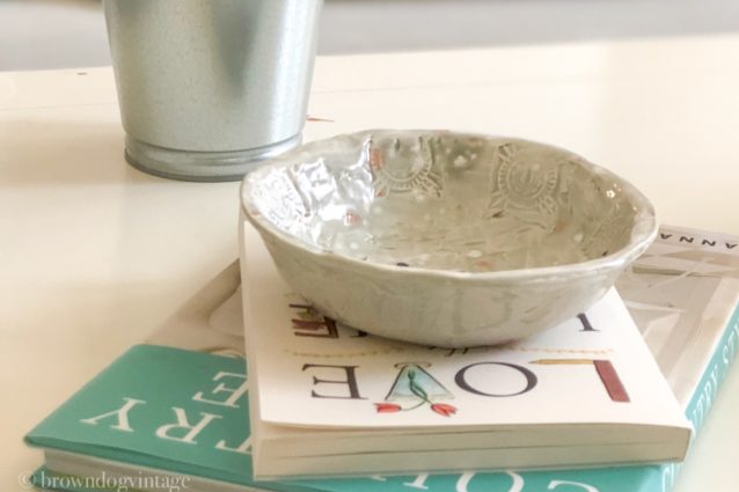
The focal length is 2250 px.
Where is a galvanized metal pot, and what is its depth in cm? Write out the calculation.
Location: (210, 70)
Endpoints: (119, 105), (316, 29)
Apparent size = √((316 - 119)² + (105 - 29)²) = 211 px
Real size ≈ 10.6 cm
Depth = focal length × real size / apparent size = 2250 × 10.6 / 211 = 113.0 cm
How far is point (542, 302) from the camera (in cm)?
88.5
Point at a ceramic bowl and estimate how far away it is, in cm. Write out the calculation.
Location: (447, 232)
Endpoints: (244, 214), (646, 243)
Apparent size = √((646 - 244)² + (243 - 214)²) = 403 px
Real size ≈ 17.7 cm
Depth = focal length × real size / apparent size = 2250 × 17.7 / 403 = 98.8 cm
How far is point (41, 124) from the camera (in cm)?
122.2
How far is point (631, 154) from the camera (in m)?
1.207
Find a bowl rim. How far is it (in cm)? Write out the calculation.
Location: (455, 273)
Endpoints: (239, 196), (655, 230)
Apparent size = √((655 - 239)² + (230 - 196)²) = 417 px
Real size ≈ 16.7 cm
Depth = focal length × real size / apparent size = 2250 × 16.7 / 417 = 90.1 cm
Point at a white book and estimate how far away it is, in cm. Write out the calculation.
Location: (447, 391)
Endpoints: (248, 376), (682, 412)
Apparent size = √((682 - 248)² + (412 - 376)²) = 435 px
Real size ≈ 16.6 cm
Depth = focal length × real size / apparent size = 2250 × 16.6 / 435 = 85.9 cm
